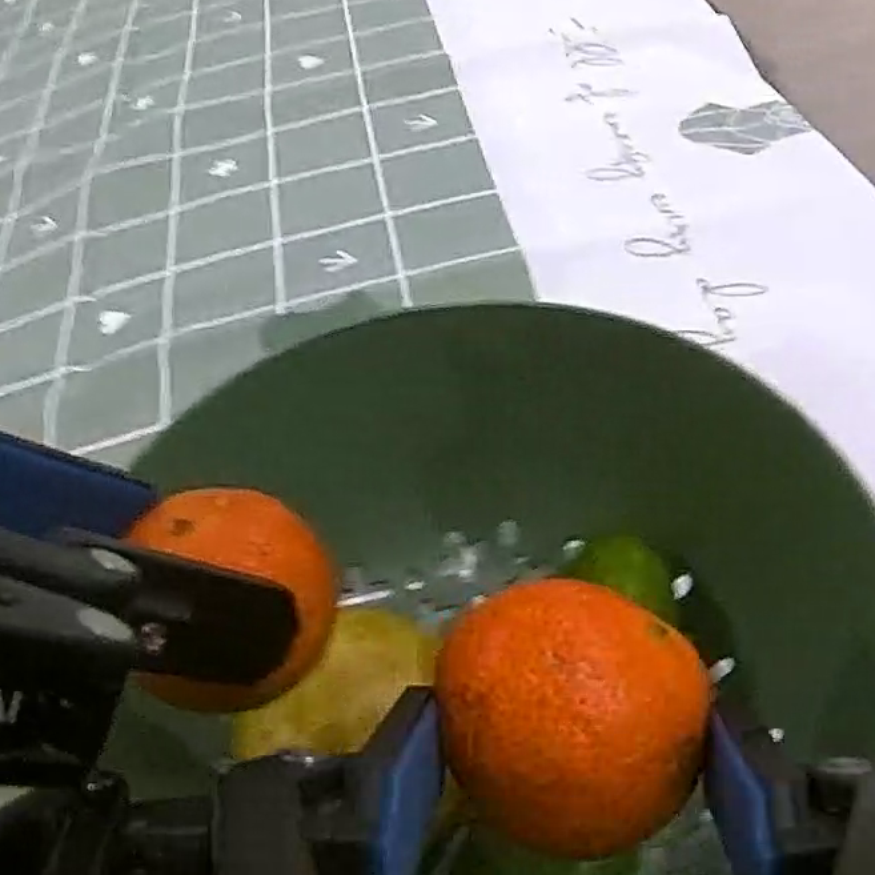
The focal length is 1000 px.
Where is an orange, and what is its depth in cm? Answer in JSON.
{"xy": [574, 703], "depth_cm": 12.3}
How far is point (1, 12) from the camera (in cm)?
63.3
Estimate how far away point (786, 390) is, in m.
0.345
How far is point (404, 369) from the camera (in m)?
0.265
